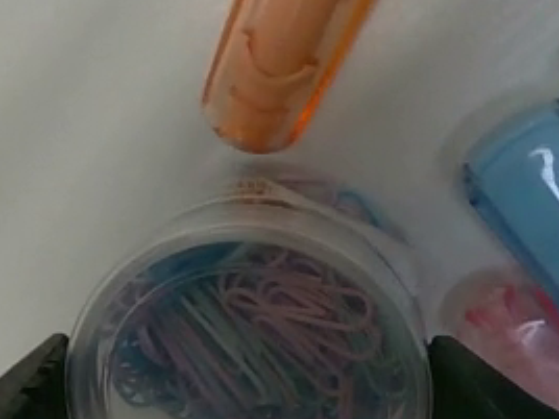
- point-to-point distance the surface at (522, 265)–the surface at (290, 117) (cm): 5.3
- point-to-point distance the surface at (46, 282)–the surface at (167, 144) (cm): 4.6
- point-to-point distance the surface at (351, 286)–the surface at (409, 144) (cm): 4.5
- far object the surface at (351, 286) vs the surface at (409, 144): surface at (409, 144)
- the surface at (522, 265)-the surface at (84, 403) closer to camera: surface at (84, 403)
